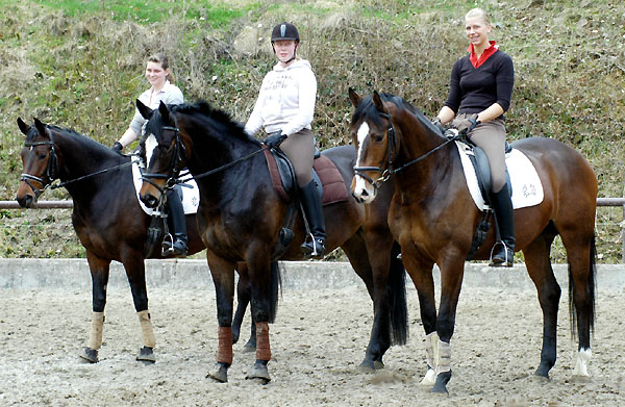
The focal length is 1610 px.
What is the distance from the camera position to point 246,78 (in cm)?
3228

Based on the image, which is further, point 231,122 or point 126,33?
point 126,33

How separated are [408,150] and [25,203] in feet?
14.2

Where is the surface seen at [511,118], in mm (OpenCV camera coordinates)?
(3544, -1518, 28656)

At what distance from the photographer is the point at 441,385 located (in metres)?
11.4

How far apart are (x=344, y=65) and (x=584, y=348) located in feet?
60.4

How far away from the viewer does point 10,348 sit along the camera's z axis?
15.4 metres

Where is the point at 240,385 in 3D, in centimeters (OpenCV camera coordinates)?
(-55, 139, 1227)

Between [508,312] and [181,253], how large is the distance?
203 inches

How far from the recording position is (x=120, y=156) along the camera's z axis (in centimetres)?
1516

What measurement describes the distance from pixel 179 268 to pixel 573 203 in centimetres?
946

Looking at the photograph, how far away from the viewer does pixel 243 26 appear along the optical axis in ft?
115

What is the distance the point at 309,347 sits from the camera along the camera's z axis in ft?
51.1

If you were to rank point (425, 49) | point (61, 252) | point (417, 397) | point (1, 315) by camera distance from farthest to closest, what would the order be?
point (425, 49), point (61, 252), point (1, 315), point (417, 397)

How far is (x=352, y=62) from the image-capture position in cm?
3114

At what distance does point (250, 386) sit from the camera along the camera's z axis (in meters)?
12.2

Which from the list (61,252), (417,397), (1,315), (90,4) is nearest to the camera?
(417,397)

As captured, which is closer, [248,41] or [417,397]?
[417,397]

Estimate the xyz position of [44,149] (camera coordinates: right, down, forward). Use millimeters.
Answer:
(-2371, -479, 14258)

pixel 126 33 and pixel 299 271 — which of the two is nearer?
pixel 299 271

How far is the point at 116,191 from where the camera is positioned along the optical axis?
14617 mm

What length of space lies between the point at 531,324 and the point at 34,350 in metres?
5.25

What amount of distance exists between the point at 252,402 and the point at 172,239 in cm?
344
